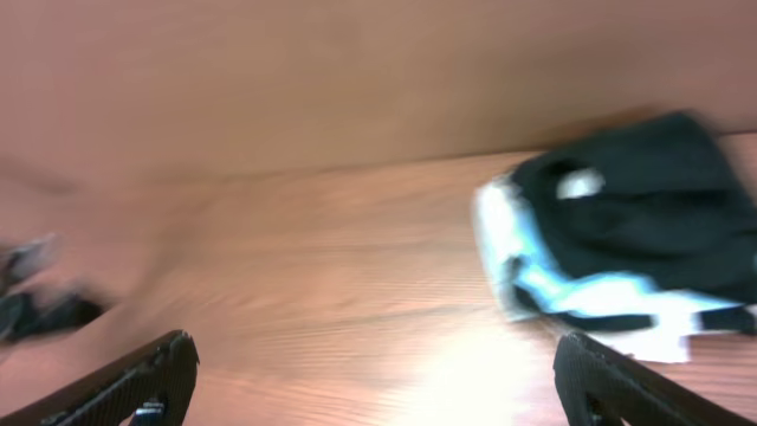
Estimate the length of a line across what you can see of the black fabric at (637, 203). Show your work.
Real size: about 17.3 cm
Opposite edges: (610, 130), (669, 289)
Size in pixels = sqrt((669 - 610)^2 + (289 - 130)^2) = 170 px
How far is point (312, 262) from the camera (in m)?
0.658
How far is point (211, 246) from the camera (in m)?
0.745
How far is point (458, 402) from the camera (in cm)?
49.4
